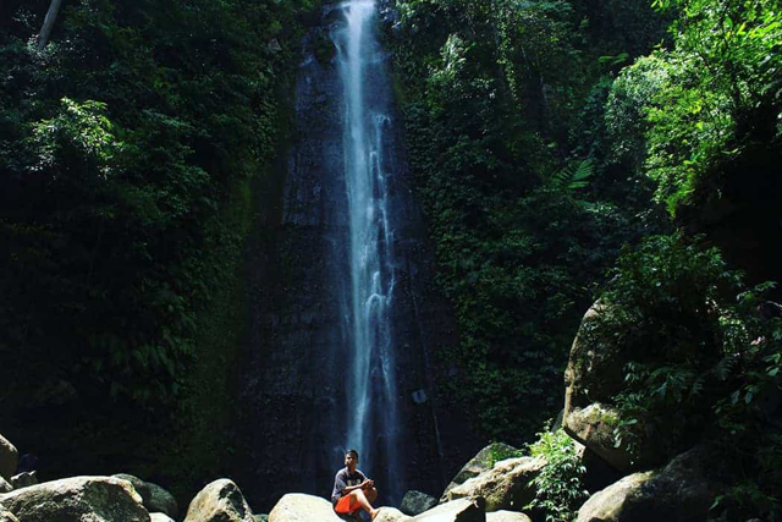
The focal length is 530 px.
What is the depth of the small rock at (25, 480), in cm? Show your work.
Edges: (10, 482), (36, 476)
Actual size: about 33.9 cm
Size in the image = sqrt((36 - 10)^2 + (482 - 476)^2) = 27 px
Distance from the camera = focal length * actual size / size in the image = 530 * 33.9 / 27 = 665.4 cm
